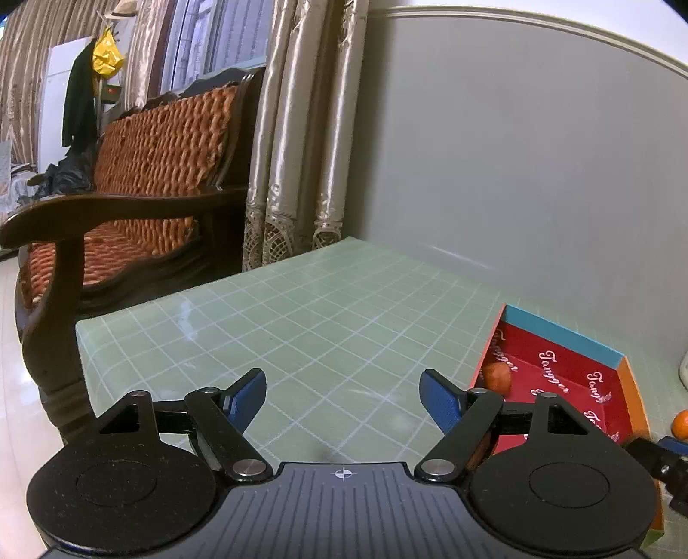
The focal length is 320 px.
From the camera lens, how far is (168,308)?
1.016 feet

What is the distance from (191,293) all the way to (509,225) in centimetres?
51.0

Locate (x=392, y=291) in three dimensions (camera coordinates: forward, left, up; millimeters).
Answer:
(433, -66, 7)

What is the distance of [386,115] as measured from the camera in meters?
0.58

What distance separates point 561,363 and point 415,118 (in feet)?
1.66

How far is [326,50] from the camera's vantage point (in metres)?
0.51

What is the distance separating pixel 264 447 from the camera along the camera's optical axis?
187mm

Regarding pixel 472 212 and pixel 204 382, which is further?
pixel 472 212

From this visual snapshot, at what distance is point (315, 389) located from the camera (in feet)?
0.80

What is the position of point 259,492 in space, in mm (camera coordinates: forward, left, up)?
(51, 16, -37)

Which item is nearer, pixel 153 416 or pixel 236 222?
pixel 153 416

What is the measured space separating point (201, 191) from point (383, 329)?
544 millimetres

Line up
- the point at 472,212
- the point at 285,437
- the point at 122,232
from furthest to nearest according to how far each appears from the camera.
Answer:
the point at 122,232 > the point at 472,212 > the point at 285,437

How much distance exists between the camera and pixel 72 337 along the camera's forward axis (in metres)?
0.45

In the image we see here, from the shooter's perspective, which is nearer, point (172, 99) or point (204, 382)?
point (204, 382)

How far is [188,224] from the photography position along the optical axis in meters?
0.69

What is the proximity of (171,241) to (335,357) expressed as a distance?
67.4 centimetres

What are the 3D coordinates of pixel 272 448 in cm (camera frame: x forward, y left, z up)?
(18.7, 4.6, -9.8)

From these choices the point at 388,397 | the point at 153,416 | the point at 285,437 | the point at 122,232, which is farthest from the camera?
the point at 122,232

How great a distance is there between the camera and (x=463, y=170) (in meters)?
0.53

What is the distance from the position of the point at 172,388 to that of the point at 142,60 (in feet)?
6.12

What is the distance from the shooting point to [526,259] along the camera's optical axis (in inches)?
19.62
